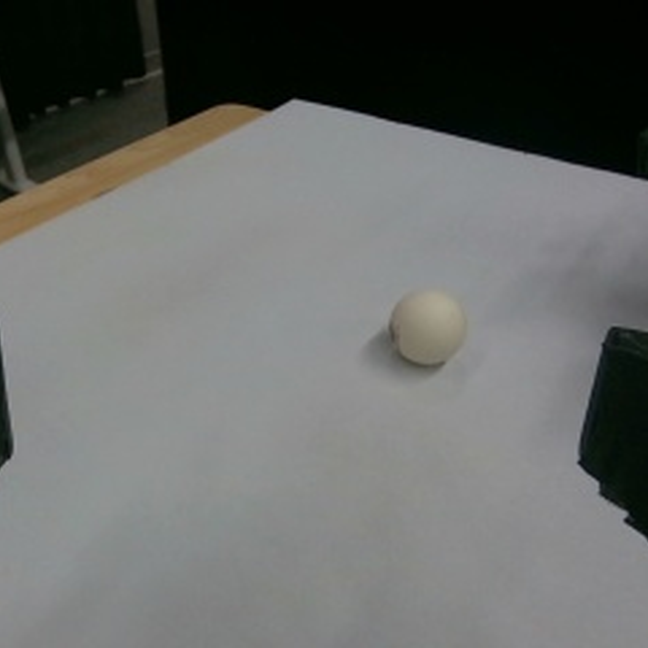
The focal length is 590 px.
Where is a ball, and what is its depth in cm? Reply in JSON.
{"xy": [427, 328], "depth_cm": 29.6}
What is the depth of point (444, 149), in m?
0.53
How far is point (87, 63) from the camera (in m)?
2.47
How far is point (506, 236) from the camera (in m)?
0.42
